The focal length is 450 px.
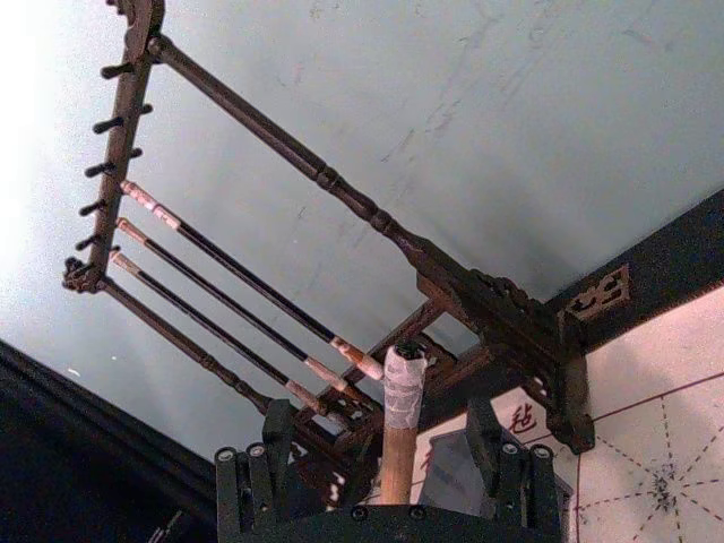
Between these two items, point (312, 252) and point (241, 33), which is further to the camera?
point (312, 252)

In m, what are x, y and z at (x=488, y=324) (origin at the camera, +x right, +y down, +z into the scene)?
(0.075, 0.030, 0.258)

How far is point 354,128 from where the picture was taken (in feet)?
1.163

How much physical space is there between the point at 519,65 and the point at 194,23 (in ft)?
0.822

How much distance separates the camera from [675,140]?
277mm

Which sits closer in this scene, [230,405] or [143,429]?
[230,405]

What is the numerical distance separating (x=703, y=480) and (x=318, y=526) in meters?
0.170

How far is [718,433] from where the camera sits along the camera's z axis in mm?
185

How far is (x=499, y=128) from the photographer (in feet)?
1.027

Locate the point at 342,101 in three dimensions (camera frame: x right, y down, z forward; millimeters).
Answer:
(-13, -132, 344)

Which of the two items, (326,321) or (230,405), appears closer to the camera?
(326,321)

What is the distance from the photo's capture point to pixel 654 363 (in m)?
0.235

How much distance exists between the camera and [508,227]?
1.175ft

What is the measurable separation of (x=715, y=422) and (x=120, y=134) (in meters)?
0.363

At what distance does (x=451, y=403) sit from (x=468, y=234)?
153mm

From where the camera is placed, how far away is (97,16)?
0.377 metres

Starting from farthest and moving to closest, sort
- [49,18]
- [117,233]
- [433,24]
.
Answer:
1. [117,233]
2. [49,18]
3. [433,24]

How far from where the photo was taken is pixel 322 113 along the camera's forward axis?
356mm

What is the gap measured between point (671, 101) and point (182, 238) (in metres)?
0.467

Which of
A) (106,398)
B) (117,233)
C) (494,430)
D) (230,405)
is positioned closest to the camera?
(494,430)

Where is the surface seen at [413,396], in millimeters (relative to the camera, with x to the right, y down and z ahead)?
(19, 44, 157)

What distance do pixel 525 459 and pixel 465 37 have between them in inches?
10.22

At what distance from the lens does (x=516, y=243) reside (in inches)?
14.34
